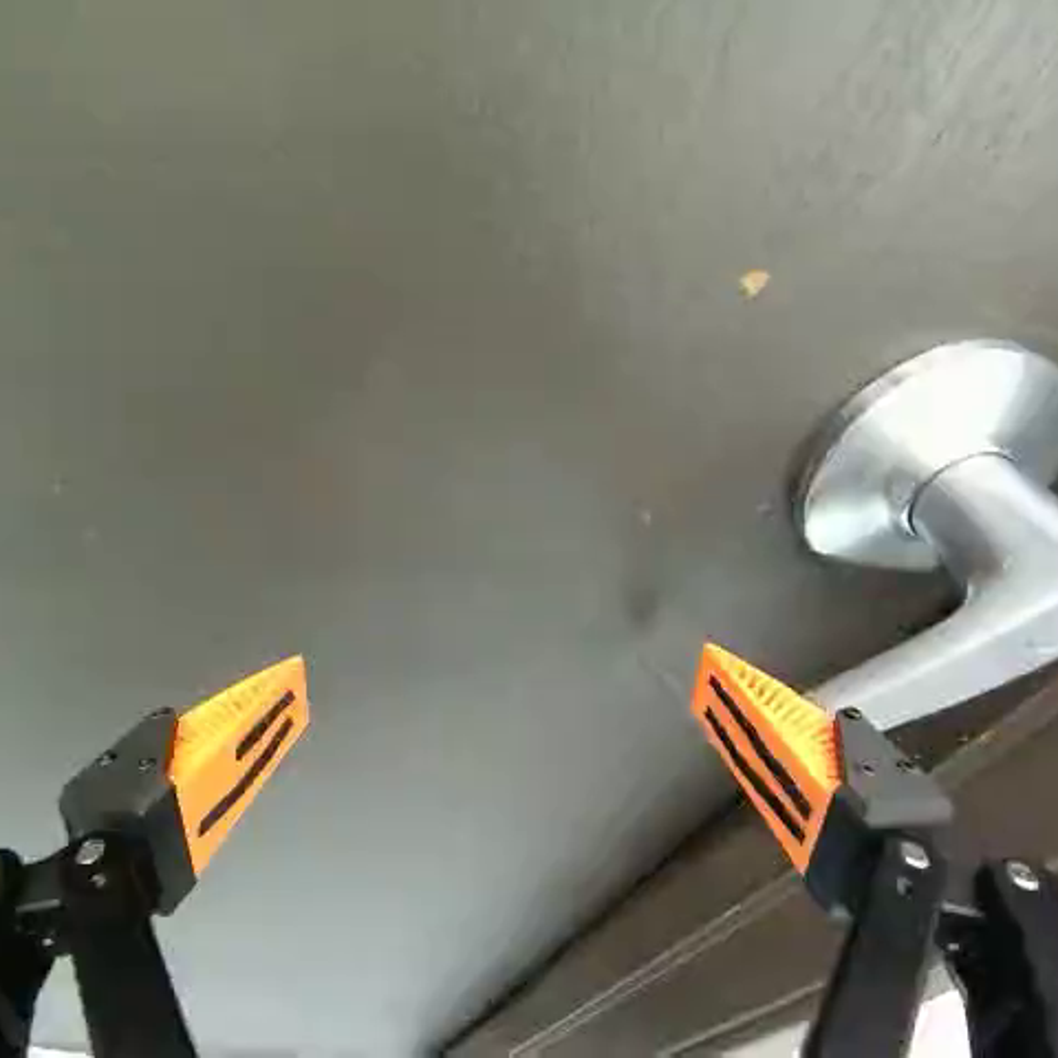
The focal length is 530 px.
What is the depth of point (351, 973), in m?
0.44
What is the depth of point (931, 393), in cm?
14.9
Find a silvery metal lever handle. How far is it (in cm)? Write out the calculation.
Pixel: (926, 468)
Edge pixels: (870, 388), (1004, 681)
Span in pixels = √((1004 - 870)² + (681 - 388)²) = 322 px
True span ≈ 8.8 cm
Depth = focal length · true span / span in pixels = 530 · 8.8 / 322 = 14.5 cm
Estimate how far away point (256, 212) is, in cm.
12.7
